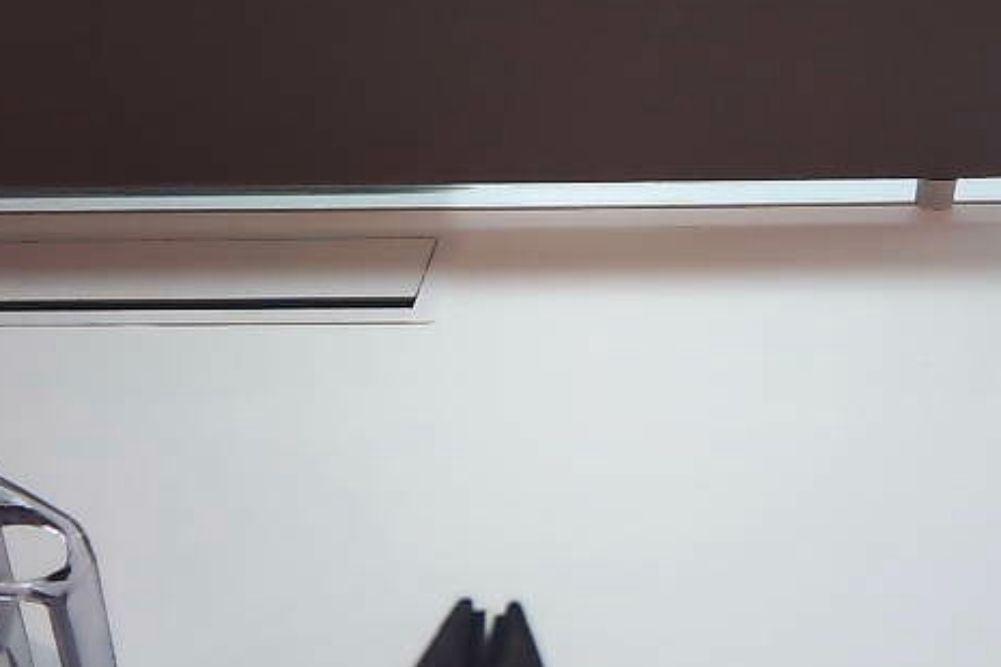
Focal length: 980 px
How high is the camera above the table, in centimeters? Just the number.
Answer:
24.7
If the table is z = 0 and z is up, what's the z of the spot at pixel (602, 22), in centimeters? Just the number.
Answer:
12.8
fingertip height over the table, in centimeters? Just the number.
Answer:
17.2
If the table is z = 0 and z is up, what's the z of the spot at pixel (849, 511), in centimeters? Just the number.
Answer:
0.0
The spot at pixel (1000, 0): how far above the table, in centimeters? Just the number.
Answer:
13.8
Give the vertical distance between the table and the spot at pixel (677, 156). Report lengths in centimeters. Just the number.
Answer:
4.1
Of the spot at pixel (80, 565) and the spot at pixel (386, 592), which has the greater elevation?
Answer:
spot at pixel (80, 565)
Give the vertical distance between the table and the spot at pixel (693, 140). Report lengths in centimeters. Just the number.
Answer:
5.2
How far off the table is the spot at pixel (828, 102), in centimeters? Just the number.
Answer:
7.6
